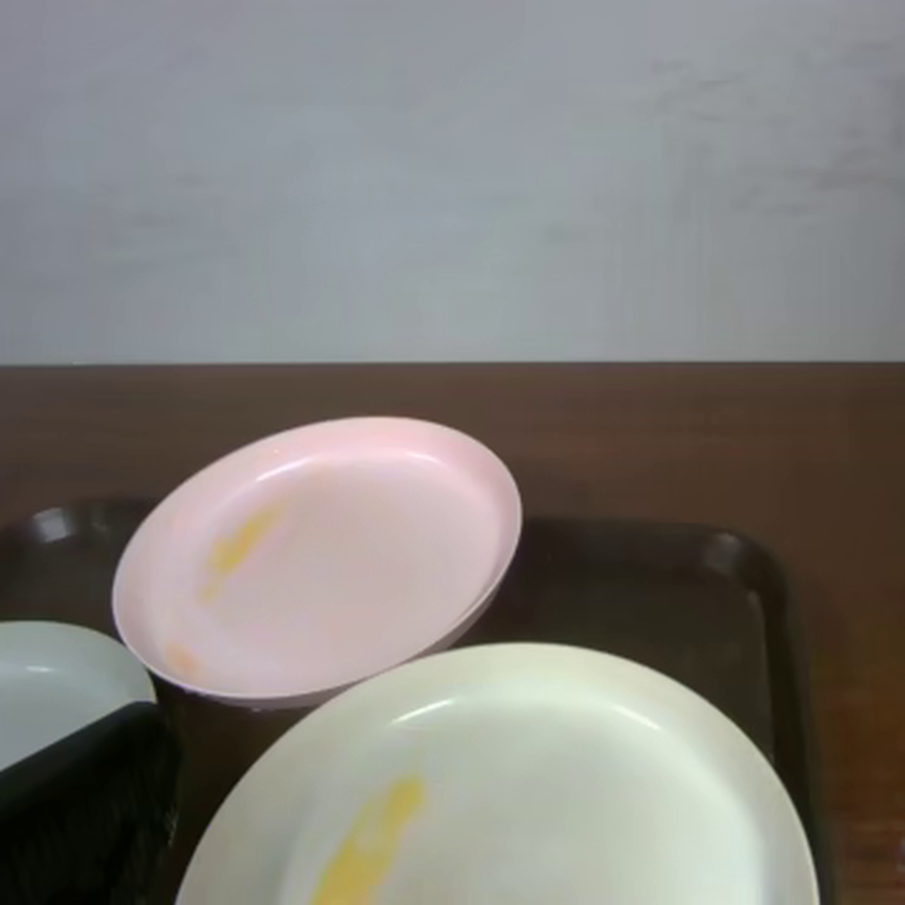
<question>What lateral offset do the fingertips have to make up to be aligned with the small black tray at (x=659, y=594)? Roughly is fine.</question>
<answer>2 in right.</answer>
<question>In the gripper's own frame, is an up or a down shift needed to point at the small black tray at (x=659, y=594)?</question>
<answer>Down.</answer>
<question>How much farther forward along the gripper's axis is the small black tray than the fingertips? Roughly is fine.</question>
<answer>10 in.</answer>
